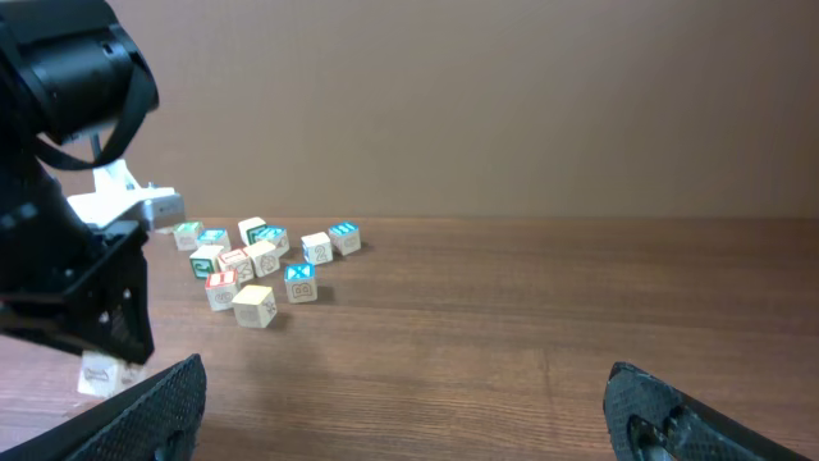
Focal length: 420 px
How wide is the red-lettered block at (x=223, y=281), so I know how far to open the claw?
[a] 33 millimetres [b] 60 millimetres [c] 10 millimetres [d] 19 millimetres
a
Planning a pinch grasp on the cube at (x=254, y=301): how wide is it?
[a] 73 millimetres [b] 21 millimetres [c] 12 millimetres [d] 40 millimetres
d
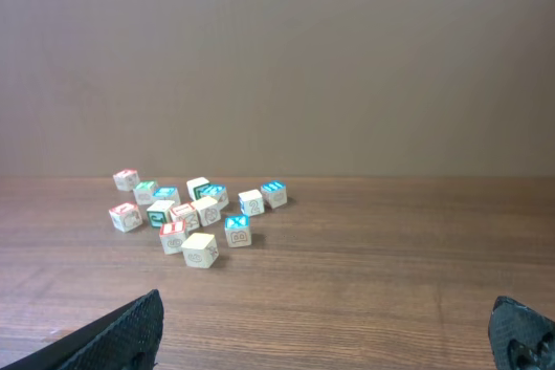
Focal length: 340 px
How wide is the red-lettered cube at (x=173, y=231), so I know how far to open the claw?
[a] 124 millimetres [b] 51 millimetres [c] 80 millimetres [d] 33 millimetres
d
